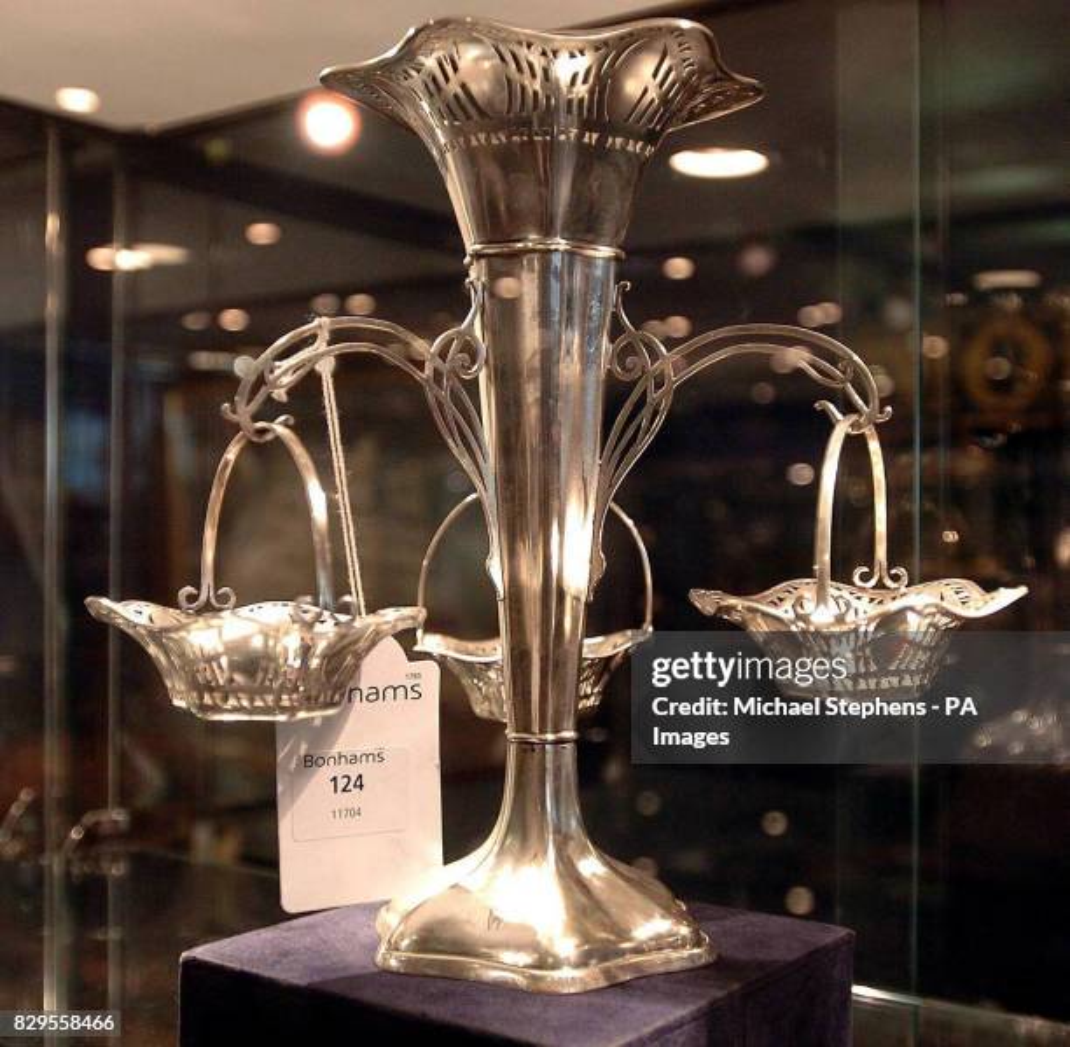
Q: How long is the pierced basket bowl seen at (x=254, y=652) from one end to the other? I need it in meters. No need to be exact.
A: 0.10 metres
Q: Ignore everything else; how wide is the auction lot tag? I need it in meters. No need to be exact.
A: 0.06 metres
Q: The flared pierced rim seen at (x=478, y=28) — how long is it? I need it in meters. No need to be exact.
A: 0.14 metres
